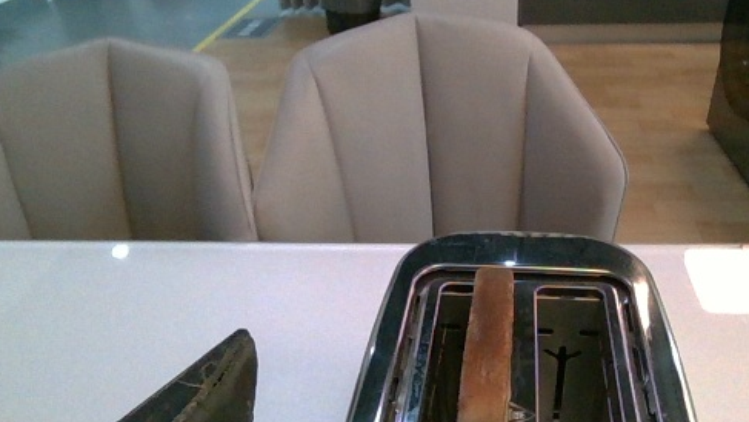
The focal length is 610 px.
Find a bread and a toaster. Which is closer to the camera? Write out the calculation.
Bread: at (480, 398), depth ≈ 23.9 cm
Toaster: at (519, 413), depth ≈ 26.8 cm
Comparison: 23.9 < 26.8
Answer: bread
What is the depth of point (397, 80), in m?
0.85
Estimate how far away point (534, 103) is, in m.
0.85
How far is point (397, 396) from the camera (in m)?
0.28
